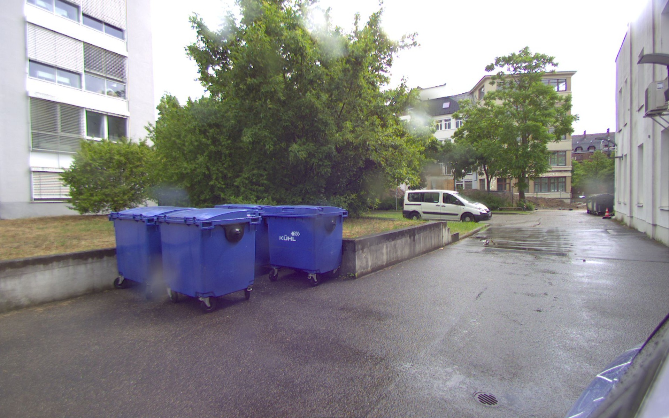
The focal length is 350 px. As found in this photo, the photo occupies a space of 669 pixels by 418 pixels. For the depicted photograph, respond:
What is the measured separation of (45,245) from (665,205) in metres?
16.1

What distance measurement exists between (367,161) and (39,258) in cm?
883

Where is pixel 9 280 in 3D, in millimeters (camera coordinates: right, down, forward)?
(-4345, 987, 4686)

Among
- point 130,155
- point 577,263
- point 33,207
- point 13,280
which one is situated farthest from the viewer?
point 33,207

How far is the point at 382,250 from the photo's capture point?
718 centimetres

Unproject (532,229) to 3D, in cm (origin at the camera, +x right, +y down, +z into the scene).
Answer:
(894, 103, 1526)

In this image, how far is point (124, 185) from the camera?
13.6m

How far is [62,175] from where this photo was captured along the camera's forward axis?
1336 cm

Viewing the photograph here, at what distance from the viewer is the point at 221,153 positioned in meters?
10.9

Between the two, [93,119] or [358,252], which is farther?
[93,119]

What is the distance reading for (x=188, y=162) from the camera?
1011 cm

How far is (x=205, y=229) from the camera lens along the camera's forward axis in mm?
4436

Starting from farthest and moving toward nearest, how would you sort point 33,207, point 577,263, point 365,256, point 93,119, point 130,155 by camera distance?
1. point 93,119
2. point 33,207
3. point 130,155
4. point 577,263
5. point 365,256

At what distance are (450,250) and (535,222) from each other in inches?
468

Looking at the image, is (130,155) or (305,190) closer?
(305,190)

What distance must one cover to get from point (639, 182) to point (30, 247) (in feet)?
65.2

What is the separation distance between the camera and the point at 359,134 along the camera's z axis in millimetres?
9623

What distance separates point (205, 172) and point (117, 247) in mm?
4089

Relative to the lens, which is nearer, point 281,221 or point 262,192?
point 281,221

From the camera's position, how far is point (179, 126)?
1078 cm

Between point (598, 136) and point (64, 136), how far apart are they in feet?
86.2

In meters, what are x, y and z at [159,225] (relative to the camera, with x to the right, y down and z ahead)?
(-2.54, 0.29, 5.13)

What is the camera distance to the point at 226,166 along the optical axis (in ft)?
37.4
